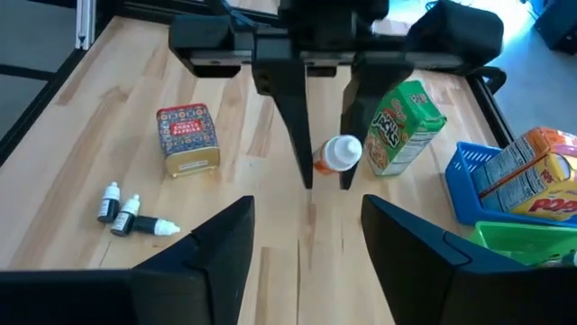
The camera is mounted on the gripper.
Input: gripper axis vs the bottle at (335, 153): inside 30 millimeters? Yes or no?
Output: Yes.
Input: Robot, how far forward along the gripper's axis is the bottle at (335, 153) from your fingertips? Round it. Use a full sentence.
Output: The forward offset of the bottle at (335, 153) from the gripper's fingertips along the tool axis is 0.04 meters.
